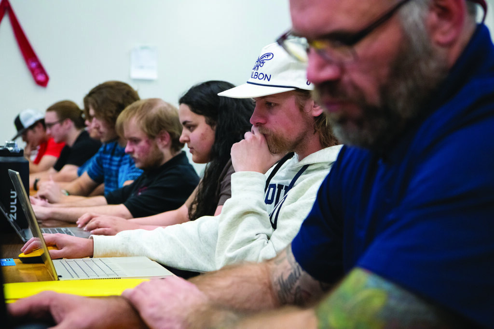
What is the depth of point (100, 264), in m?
1.069
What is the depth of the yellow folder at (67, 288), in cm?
84.4
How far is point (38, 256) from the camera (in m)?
1.161
